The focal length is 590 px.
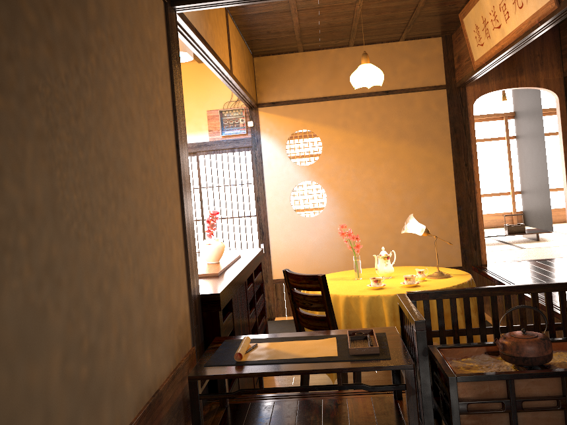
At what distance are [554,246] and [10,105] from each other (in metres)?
7.64

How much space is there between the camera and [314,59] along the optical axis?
6684 mm

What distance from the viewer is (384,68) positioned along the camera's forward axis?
664cm

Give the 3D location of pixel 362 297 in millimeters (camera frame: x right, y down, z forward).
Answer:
(545, 588, 4134)

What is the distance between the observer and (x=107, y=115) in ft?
6.34

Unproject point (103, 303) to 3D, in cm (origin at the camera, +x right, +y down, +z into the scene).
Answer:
(-55, 28, 179)

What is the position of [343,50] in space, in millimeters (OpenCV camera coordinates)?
(689, -1859, 6656)

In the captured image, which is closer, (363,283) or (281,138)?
(363,283)

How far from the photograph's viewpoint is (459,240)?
21.9 ft

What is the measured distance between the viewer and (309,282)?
3.55 m

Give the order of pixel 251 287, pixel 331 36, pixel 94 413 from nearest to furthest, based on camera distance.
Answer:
pixel 94 413, pixel 251 287, pixel 331 36

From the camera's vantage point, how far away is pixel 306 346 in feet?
8.56

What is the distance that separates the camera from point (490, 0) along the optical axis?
15.6 feet

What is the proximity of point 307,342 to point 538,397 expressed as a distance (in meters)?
0.95

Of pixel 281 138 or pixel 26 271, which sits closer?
pixel 26 271

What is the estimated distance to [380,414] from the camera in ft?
8.77

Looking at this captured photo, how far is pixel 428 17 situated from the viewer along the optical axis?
576 cm

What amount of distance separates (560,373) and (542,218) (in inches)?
326

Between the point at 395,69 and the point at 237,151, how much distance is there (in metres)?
2.04

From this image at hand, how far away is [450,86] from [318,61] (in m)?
1.51

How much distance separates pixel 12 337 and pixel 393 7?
15.9ft

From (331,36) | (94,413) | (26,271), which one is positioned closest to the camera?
(26,271)

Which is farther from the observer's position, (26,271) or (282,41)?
(282,41)
